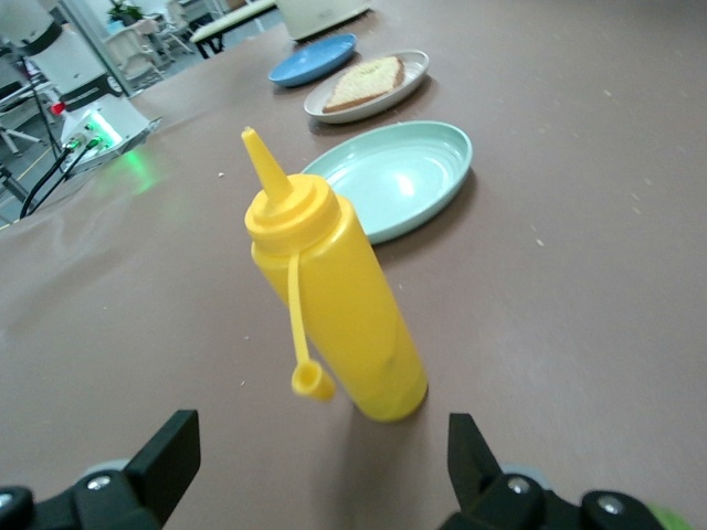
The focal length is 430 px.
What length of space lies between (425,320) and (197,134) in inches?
29.85

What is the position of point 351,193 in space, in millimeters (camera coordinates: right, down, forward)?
(-5, -77, 452)

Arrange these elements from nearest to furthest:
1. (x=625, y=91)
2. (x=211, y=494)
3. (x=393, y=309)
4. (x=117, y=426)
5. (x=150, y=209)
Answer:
(x=393, y=309)
(x=211, y=494)
(x=117, y=426)
(x=625, y=91)
(x=150, y=209)

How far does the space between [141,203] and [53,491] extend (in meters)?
0.482

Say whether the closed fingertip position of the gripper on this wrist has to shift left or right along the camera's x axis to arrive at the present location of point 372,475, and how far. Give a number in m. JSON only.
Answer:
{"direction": "right", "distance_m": 0.020}

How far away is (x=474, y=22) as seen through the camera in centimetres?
75.4

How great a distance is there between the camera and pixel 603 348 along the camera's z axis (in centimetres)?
23.7

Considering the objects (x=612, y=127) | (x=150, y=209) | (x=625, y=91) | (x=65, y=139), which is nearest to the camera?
(x=612, y=127)

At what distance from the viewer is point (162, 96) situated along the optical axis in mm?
1341

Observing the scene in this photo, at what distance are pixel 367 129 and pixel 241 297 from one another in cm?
30.5

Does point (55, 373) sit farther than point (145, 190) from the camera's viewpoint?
No

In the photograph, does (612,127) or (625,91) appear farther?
(625,91)

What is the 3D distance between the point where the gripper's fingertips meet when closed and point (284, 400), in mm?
139

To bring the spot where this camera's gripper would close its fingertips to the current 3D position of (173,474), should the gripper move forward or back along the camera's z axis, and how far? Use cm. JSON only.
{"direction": "back", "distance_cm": 3.5}

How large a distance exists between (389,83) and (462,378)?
1.595 feet

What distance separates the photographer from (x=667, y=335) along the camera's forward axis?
0.753ft

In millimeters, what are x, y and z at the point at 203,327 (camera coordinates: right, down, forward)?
(-139, 55, 388)

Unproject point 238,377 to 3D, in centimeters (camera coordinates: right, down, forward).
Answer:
(-9.0, 8.4, 32.6)

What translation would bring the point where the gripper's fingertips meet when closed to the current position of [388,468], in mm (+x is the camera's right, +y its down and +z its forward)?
(28, 51, 69)

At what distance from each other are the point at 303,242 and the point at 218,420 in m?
0.195

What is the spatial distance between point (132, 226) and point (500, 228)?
1.757ft

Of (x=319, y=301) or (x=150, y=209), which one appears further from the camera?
(x=150, y=209)

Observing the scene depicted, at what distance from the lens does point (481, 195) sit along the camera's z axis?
1.245 feet

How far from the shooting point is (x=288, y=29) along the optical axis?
3.772 feet

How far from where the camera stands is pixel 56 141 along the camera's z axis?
3.493 ft

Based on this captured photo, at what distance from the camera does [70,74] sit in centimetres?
93.2

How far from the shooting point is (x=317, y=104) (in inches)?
26.57
